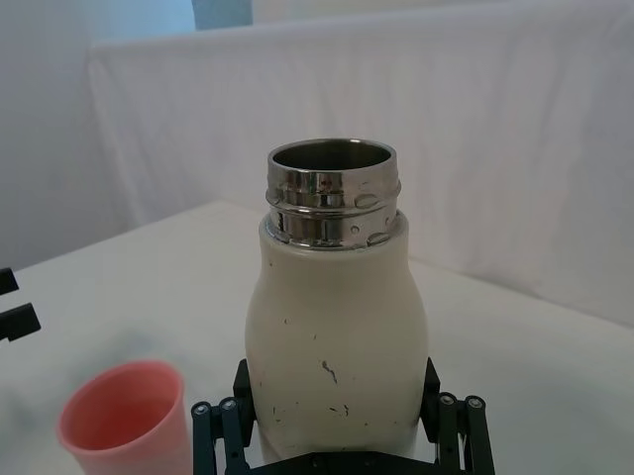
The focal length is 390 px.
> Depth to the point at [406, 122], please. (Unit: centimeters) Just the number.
45.5
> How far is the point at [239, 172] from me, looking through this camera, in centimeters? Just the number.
68.6
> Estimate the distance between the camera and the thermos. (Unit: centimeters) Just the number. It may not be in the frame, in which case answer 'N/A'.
11.8
